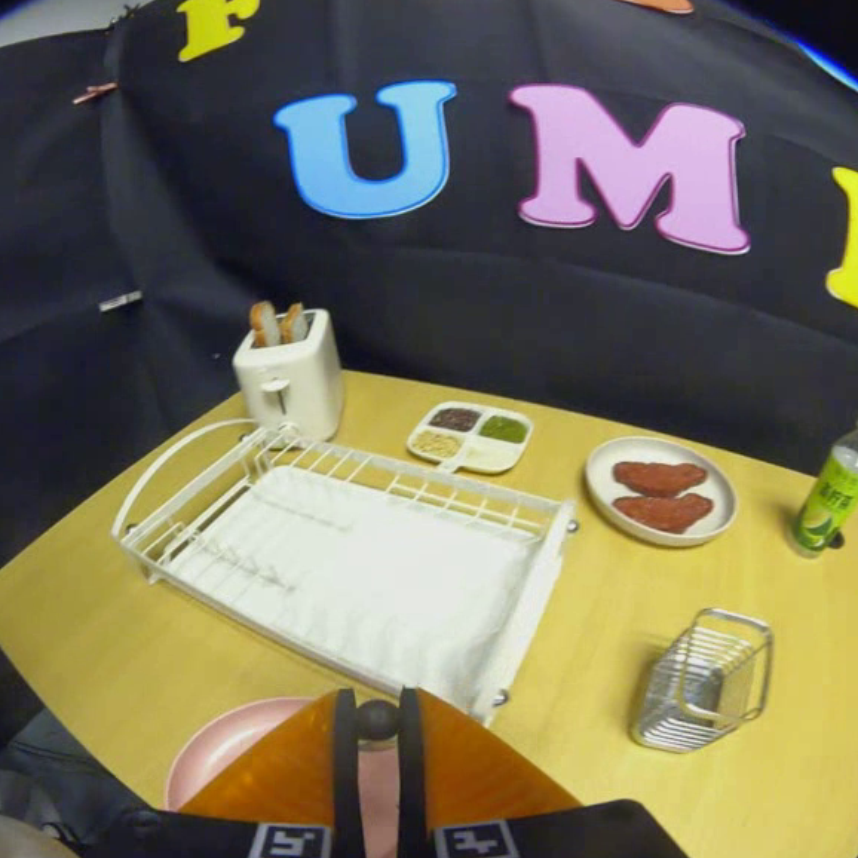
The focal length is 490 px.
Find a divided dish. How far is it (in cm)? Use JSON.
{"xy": [471, 438], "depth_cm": 64.3}
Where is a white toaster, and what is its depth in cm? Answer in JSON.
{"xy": [290, 371], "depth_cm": 57.3}
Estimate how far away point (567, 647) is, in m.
0.393
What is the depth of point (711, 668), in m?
0.322
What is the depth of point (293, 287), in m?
0.820
